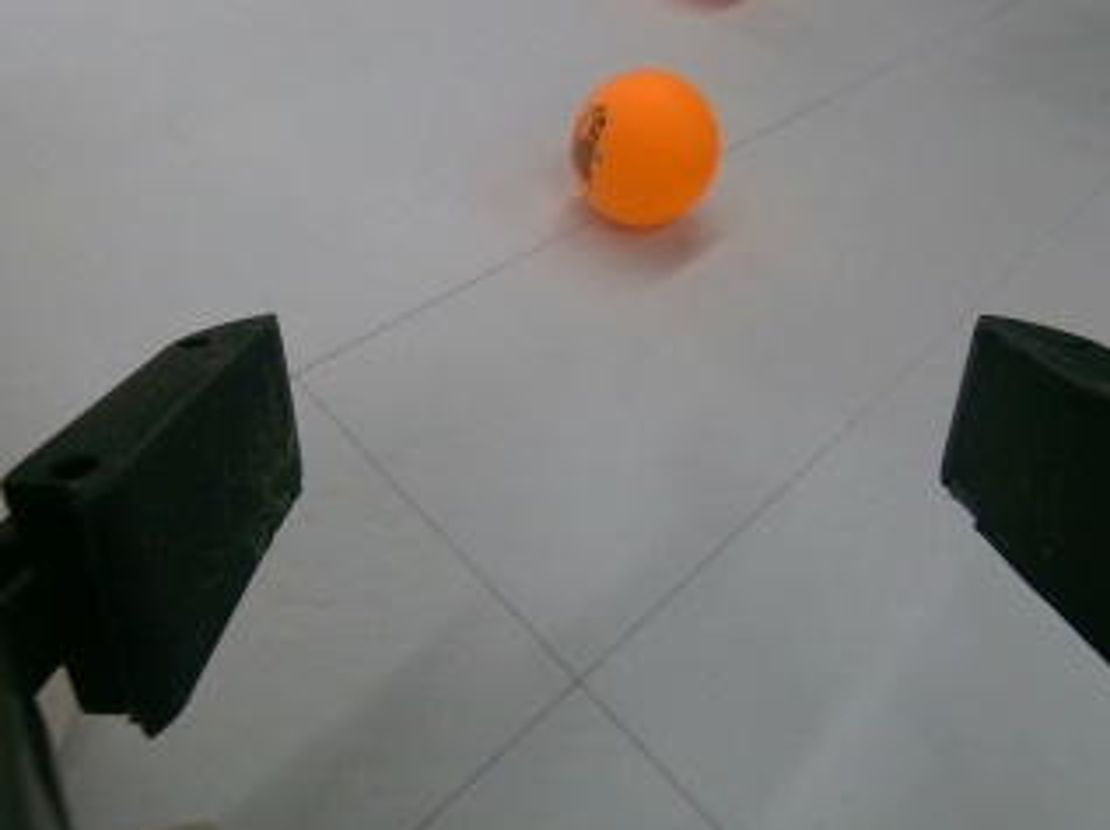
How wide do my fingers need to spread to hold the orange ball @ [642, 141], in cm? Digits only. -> 3.8
